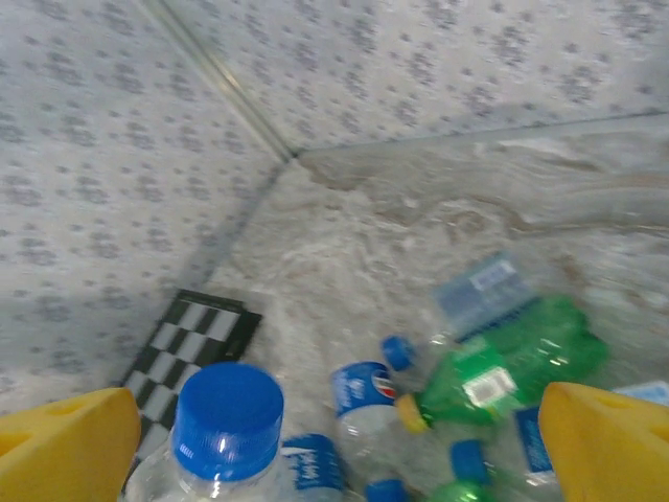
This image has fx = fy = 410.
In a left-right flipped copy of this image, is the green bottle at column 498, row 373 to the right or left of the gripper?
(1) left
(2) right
1
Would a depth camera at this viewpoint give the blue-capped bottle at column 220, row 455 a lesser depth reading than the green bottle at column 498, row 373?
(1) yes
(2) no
1
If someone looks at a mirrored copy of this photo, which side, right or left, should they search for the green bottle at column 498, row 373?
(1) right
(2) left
2
